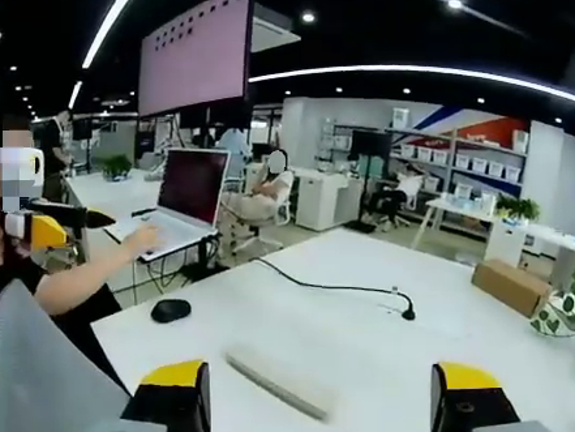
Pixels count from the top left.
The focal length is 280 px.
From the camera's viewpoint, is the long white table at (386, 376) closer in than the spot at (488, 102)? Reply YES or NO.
YES
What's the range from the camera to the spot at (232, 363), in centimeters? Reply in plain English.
From the lens, the spot at (232, 363) is about 46.0 centimeters away.
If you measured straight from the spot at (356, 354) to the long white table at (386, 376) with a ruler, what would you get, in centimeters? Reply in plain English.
The Euclidean distance from the spot at (356, 354) to the long white table at (386, 376) measures 8.4 centimeters.
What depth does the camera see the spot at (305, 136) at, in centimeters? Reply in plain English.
Seen from the camera, the spot at (305, 136) lies at a depth of 655.9 centimeters.
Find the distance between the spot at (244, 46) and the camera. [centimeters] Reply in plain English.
Along the camera's viewing axis, the spot at (244, 46) is 59.4 centimeters out.
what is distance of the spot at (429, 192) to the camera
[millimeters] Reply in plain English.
The spot at (429, 192) appears at a camera distance of 5187 millimeters.
